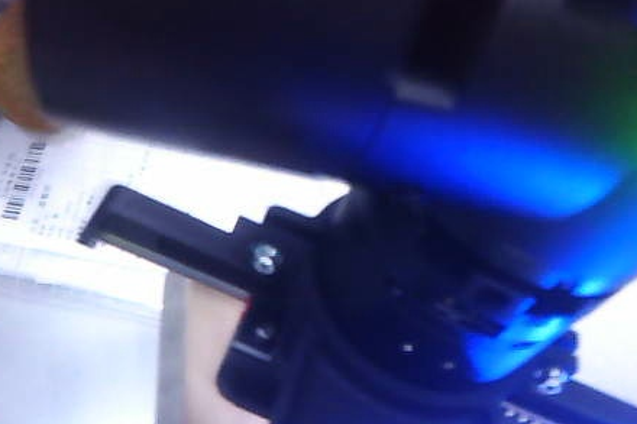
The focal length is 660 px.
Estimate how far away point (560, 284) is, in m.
0.12
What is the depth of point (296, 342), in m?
0.15
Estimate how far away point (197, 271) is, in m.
0.17
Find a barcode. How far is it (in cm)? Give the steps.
Position in the image: (28, 170)
Edge pixels: (9, 219), (38, 142)
Span in pixels = sqrt((38 - 9)^2 + (219 - 142)^2) = 82 px
Actual span ≈ 4.7 cm
Depth = focal length * actual span / span in pixels = 660 * 4.7 / 82 = 37.8 cm
